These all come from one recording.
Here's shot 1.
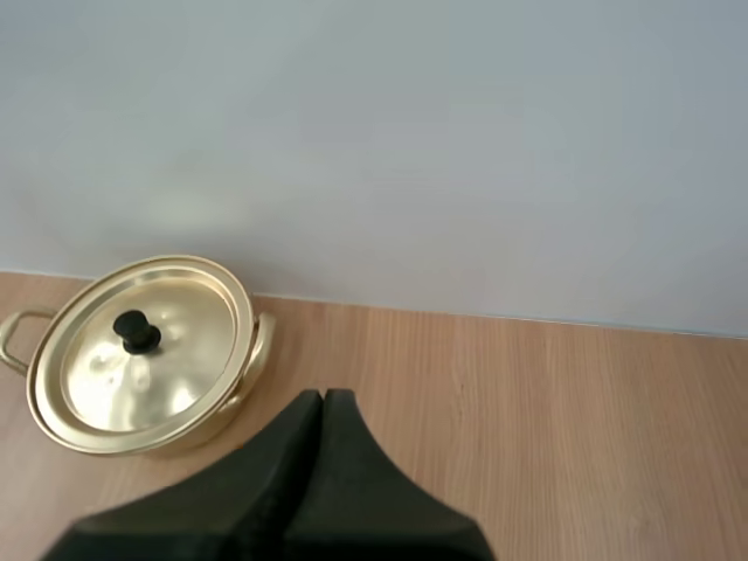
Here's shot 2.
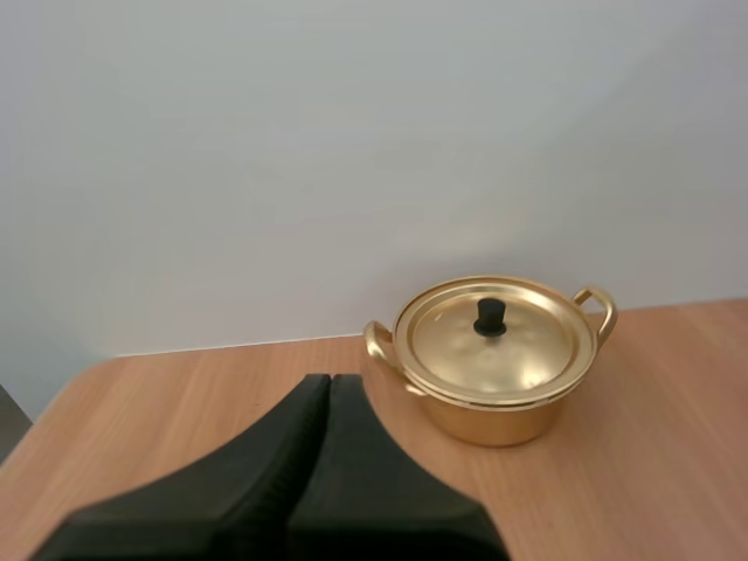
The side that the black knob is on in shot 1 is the left.
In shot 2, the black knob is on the right.
